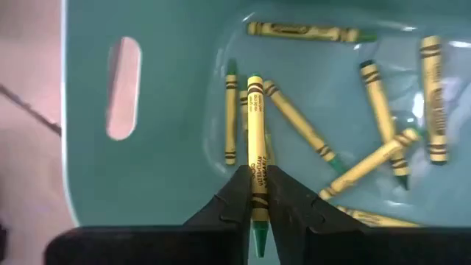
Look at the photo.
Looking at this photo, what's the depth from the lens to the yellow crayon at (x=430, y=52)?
5.7 inches
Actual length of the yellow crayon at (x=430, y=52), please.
3.1 inches
